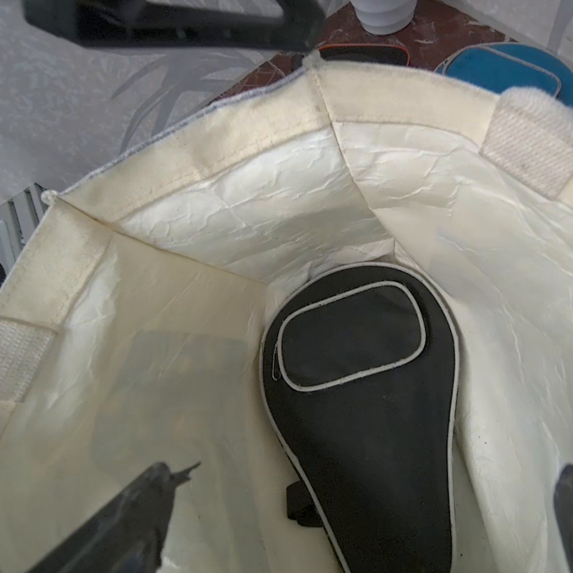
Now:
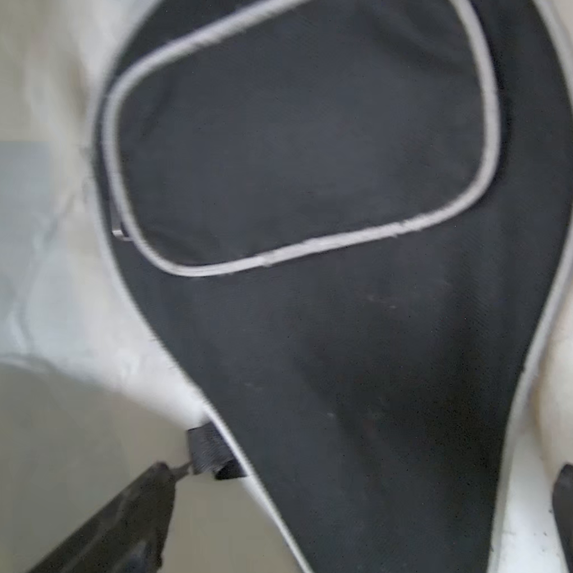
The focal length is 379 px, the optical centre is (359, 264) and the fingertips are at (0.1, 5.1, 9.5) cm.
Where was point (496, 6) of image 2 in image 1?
[420, 294]
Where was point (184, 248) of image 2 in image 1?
[303, 380]
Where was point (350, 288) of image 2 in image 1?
[373, 392]
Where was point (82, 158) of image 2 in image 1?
[259, 347]
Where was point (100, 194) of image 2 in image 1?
[264, 362]
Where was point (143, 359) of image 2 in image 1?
[266, 447]
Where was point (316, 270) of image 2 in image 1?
[358, 385]
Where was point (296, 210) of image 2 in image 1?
[350, 361]
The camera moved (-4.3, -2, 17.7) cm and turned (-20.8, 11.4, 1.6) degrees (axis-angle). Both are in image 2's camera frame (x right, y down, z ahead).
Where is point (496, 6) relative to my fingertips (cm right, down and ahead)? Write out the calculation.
Same point in image 1: (420, 294)
Lens distortion: small, but non-square pixels can throw off triangulation
Estimated depth ≈ 12.4 cm
Right of the camera ≈ 4.5 cm
Down from the camera ≈ -7.9 cm
From the fingertips = (right, down, depth) − fingertips = (4.5, -7.9, 12.4) − (0.1, 5.1, 9.5) = (4.4, -13.0, 2.9) cm
If I closed now, would that point be between the fingertips? no
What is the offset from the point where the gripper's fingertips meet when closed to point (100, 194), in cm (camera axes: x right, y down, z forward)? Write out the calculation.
Same point in image 1: (264, 362)
Lens distortion: small
With the camera's turn undone = (264, 362) rotated by (20.8, -11.4, -1.6) degrees = (183, 227)
Disparity in x = 183 − 100 = 83 px
Pixels from centre = 183 − 359 = -176 px
Depth = (focal length × move right − pixels from centre × move ahead) ÷ disparity = (379 × (-4.3) − (-176) × 17.7) ÷ 83 = (-1629.7 − (-3115.2)) ÷ 83 = 1485.5 ÷ 83 = 17.9 cm
Right of the camera ≈ -12.2 cm
Down from the camera ≈ -3.1 cm
From the fingertips = (right, down, depth) − fingertips = (-12.2, -3.1, 17.9) − (0.1, 5.1, 9.5) = (-12.3, -8.2, 8.4) cm
If I closed now, would that point be between the fingertips? no
